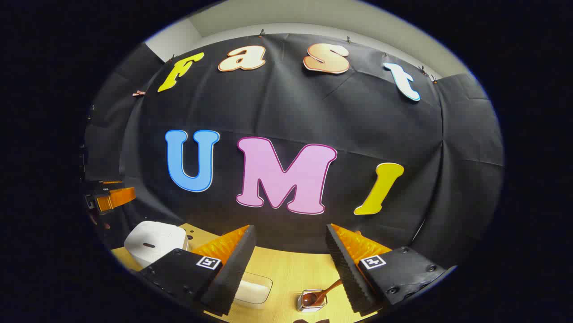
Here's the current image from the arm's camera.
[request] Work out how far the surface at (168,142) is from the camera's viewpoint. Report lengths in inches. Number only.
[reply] 17.9
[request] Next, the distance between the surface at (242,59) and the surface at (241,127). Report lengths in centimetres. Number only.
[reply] 38.7
